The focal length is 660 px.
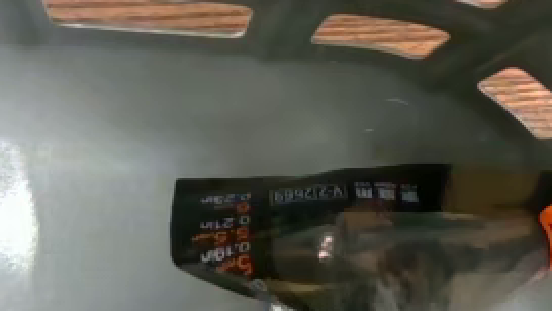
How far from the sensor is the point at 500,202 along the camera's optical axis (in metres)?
0.10

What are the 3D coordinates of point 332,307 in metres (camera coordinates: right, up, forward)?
(0.008, -0.023, 0.096)

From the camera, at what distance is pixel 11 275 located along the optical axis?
0.11 metres

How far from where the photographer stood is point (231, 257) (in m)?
0.10

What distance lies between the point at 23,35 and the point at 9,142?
17mm

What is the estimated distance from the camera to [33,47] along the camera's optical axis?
0.11 meters

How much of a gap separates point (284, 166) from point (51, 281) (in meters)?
0.04

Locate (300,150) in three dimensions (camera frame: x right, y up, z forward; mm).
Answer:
(5, 1, 118)

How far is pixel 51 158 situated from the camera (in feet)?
0.37

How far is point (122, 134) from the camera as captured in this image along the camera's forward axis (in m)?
0.12

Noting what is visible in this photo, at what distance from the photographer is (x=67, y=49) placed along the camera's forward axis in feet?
0.37

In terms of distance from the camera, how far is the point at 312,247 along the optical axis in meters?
0.10

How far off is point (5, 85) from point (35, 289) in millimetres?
32

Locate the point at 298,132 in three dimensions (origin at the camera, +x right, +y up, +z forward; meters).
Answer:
(0.004, 0.004, 0.118)

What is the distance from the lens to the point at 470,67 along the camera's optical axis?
10.5 cm

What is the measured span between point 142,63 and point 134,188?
2.1cm
